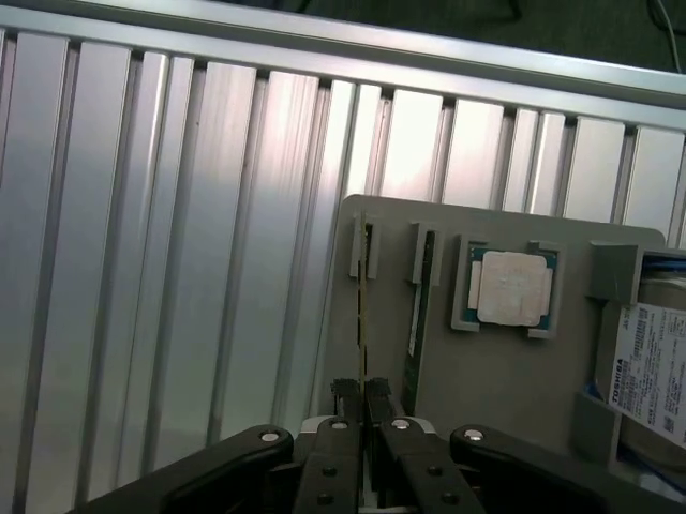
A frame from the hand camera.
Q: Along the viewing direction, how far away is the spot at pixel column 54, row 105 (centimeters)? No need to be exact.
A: ~26 centimeters.
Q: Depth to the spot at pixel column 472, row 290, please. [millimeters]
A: ~248 millimeters.
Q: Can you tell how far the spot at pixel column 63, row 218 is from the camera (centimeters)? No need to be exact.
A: ~27 centimeters.
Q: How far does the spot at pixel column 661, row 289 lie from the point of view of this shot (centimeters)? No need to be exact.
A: ~21 centimeters.
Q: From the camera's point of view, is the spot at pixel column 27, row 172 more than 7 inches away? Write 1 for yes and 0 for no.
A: 1
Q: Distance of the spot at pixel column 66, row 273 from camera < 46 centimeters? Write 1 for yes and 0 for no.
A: 1
